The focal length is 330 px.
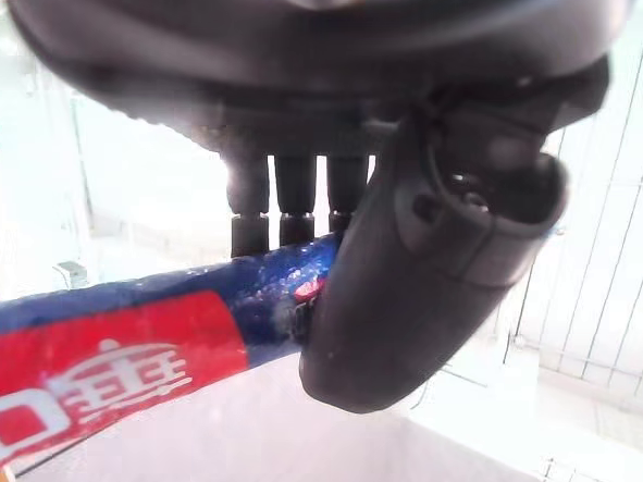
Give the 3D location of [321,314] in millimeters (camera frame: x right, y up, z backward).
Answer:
(0, -19, -82)

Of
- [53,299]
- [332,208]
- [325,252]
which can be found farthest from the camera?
[332,208]

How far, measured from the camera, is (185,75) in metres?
0.063

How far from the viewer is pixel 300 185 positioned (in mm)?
128

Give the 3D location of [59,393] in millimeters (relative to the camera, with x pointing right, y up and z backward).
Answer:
(-54, -32, -68)

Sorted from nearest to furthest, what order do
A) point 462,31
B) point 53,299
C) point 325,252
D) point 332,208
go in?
point 462,31
point 53,299
point 325,252
point 332,208

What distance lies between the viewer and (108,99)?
7.4 centimetres

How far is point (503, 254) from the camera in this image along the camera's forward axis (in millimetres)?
55

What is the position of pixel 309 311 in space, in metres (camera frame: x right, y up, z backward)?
(-0.003, -0.021, -0.096)

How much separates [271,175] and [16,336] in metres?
0.089

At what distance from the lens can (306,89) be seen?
68 mm

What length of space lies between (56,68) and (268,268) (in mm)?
64

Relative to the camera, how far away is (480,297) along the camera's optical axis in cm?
6.1

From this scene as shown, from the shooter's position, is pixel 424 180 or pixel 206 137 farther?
pixel 206 137

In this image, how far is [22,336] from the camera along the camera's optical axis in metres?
0.068

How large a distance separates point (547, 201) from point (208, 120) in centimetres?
6.7

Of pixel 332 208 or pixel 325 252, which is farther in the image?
pixel 332 208

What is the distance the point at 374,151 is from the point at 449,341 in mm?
51

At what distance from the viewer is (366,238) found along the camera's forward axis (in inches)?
2.57

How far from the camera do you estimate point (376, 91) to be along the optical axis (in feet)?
0.218

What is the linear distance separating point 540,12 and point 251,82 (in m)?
0.048
